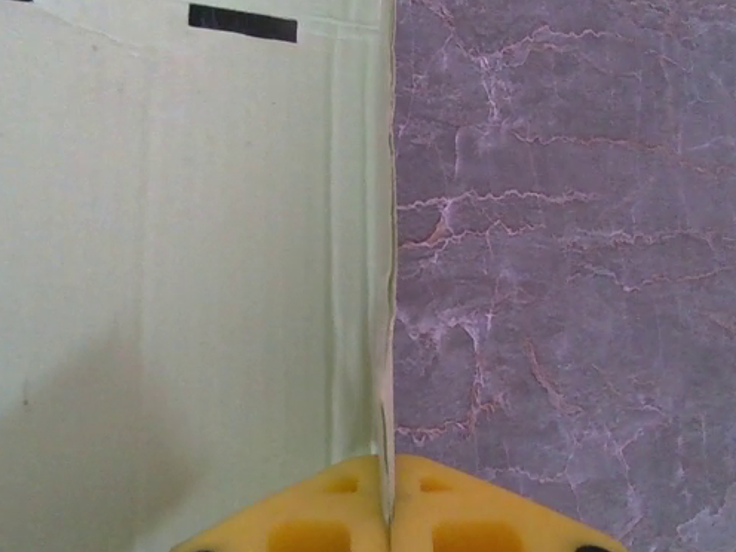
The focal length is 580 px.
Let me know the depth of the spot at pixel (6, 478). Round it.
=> 10 centimeters.
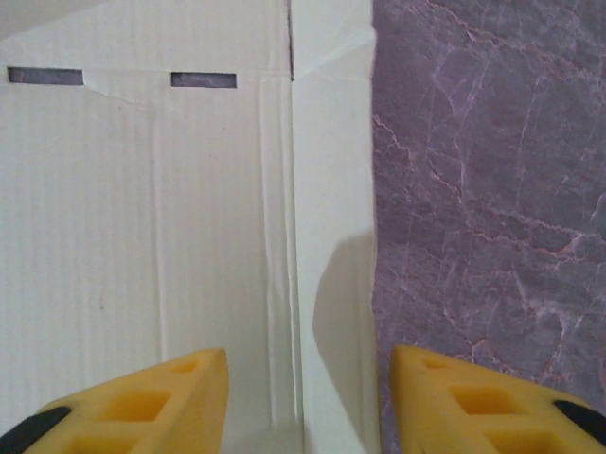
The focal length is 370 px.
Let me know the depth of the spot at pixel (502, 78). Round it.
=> 14 centimeters.
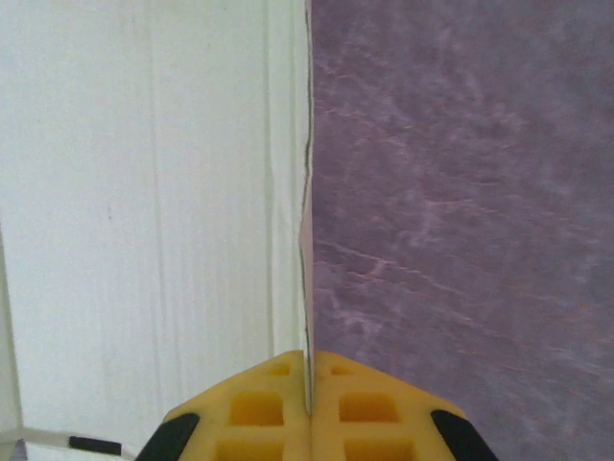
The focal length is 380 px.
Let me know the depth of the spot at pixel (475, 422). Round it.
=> 22 centimeters.
